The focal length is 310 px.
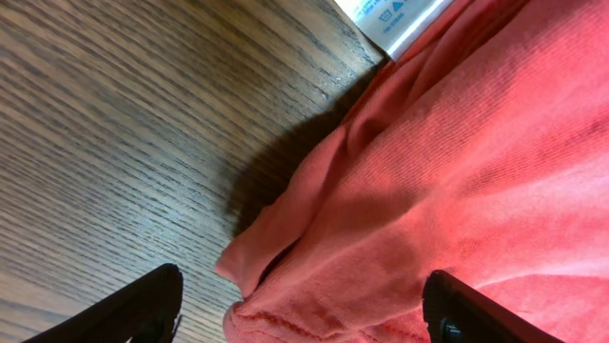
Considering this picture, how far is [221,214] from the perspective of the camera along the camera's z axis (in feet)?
0.39

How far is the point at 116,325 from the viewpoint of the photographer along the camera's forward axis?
0.209 ft

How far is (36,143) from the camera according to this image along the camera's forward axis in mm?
104

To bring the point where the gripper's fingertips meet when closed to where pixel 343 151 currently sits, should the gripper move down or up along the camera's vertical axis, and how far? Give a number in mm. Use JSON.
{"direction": "up", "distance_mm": 40}

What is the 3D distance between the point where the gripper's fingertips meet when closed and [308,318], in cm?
4.3

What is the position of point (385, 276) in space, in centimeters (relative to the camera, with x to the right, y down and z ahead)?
(3.1, 4.0, 11.9)

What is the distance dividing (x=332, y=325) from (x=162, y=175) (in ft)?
0.30

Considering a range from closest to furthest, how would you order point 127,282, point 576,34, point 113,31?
1. point 576,34
2. point 113,31
3. point 127,282

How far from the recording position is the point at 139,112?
0.337ft

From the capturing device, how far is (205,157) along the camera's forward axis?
0.11 metres

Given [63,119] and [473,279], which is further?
[473,279]

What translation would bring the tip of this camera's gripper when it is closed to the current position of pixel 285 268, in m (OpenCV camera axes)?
(-0.006, -0.001, 0.010)

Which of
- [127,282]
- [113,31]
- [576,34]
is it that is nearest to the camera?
[576,34]

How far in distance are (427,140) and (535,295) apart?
0.376ft

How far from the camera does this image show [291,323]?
0.13 meters

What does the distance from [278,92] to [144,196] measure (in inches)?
2.47

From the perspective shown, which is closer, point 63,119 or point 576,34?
point 576,34

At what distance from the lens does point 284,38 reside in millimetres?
97

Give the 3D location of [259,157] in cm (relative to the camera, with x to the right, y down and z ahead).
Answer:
(-1.7, -0.5, 11.1)

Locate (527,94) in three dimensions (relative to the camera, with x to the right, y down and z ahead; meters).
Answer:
(0.057, -0.020, 0.079)

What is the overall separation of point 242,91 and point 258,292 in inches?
2.78

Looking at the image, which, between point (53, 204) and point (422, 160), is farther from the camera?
point (53, 204)

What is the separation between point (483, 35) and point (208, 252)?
12.1 cm

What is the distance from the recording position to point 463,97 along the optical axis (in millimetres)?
80

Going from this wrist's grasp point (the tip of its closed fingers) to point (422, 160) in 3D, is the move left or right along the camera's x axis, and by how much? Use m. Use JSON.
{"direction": "right", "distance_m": 0.034}

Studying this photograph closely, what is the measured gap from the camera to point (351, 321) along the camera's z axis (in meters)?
0.13
